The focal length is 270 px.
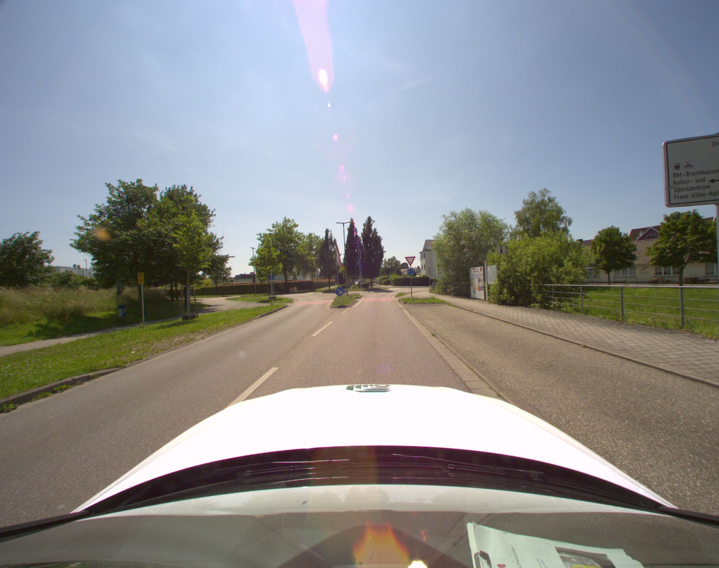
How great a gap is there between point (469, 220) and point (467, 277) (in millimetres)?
4322

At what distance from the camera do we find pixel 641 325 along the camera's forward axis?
671 cm

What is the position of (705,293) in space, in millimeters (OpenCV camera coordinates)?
(27380, 863, 21586)

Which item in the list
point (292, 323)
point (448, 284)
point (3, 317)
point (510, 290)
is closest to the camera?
point (292, 323)

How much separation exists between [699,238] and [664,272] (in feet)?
47.9

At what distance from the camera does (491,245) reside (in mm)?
18835

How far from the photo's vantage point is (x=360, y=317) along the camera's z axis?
11875mm

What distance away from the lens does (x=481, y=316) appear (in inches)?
416

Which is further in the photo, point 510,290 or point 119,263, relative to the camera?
point 119,263

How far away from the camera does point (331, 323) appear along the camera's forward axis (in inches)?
406

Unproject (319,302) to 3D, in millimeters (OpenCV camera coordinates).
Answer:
(-3999, 1770, 23756)

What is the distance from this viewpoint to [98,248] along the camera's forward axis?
62.3 feet

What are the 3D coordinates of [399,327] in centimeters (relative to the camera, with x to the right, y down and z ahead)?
(120, 150, 910)

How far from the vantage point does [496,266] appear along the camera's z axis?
561 inches

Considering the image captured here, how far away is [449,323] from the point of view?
9.49 metres

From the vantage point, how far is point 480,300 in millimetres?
16393

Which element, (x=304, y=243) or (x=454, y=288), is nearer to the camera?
(x=454, y=288)

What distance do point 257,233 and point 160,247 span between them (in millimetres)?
34278

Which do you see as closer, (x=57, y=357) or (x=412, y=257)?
(x=57, y=357)

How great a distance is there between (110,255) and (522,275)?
991 inches

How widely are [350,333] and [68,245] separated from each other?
24.4 m

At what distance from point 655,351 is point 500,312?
5.97 meters

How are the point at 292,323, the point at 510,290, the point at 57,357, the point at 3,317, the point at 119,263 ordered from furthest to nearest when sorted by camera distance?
the point at 119,263 > the point at 3,317 > the point at 510,290 > the point at 292,323 > the point at 57,357
